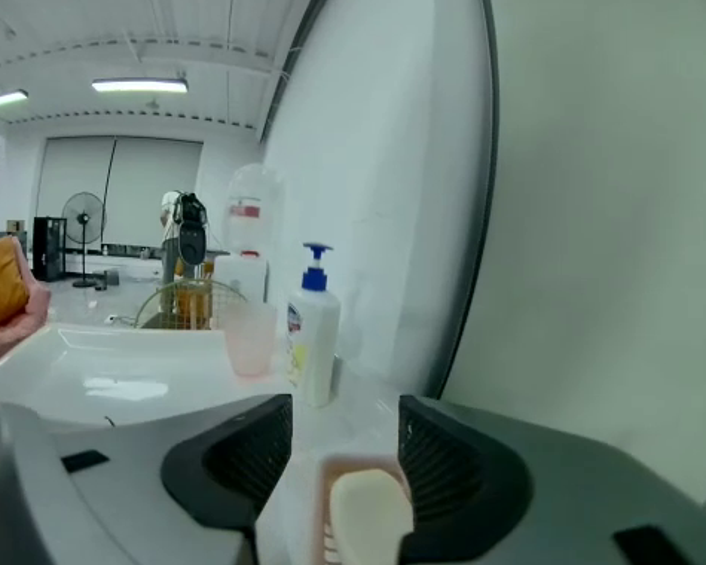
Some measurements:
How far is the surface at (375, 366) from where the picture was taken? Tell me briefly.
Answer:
It's roughly 286 millimeters from the lens.
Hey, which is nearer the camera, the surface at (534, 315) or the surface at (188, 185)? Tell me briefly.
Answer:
The surface at (534, 315) is the nearer one.
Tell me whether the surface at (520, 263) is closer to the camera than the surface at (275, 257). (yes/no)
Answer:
yes
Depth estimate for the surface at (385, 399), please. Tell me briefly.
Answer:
About 246 millimeters from the camera.
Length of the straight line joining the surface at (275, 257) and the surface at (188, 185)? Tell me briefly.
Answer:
My estimate is 3771 millimeters.
